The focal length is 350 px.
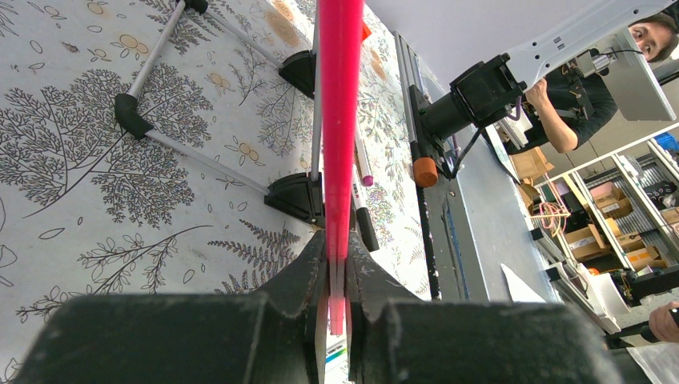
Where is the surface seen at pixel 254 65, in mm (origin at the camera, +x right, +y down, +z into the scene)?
(-77, -115, 302)

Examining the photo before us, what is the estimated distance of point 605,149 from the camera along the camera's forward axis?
3.692 metres

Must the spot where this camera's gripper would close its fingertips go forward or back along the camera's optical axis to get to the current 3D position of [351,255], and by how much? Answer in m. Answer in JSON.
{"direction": "back", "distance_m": 0.039}

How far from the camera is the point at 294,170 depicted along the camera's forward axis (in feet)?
0.909

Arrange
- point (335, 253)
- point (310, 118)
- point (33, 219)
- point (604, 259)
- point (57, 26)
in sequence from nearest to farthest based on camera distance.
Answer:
point (335, 253) → point (33, 219) → point (57, 26) → point (310, 118) → point (604, 259)

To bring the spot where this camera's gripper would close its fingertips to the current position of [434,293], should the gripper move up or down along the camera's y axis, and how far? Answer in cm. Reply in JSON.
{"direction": "down", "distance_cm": 8.2}

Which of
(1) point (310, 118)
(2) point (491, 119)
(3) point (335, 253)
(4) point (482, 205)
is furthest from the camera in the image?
(4) point (482, 205)

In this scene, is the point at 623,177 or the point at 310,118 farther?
the point at 623,177

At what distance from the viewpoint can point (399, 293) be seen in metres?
0.082

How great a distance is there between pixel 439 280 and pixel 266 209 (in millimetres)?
225

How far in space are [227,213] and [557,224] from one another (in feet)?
14.053

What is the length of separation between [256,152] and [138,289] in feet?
0.421

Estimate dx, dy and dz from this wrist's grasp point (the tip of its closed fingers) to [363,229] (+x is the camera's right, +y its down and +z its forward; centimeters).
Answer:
(2.2, 1.1, 15.3)

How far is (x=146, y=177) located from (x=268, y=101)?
0.140 m

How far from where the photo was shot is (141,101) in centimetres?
20.1

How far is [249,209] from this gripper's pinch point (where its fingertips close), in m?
0.095

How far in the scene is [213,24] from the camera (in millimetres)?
287

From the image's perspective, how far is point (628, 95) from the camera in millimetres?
1046

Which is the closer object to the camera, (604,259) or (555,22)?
(555,22)

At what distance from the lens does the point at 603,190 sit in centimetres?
372.5

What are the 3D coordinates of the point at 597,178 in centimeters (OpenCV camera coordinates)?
(285.8, -18.9, 379.3)

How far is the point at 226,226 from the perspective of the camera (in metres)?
0.205

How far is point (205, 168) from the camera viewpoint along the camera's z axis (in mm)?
213

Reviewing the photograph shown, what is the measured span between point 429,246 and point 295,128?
20.5 cm

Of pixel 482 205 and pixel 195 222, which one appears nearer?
pixel 195 222

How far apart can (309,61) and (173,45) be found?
0.122 meters

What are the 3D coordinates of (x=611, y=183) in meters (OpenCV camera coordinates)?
(2.927, -0.131, 3.688)
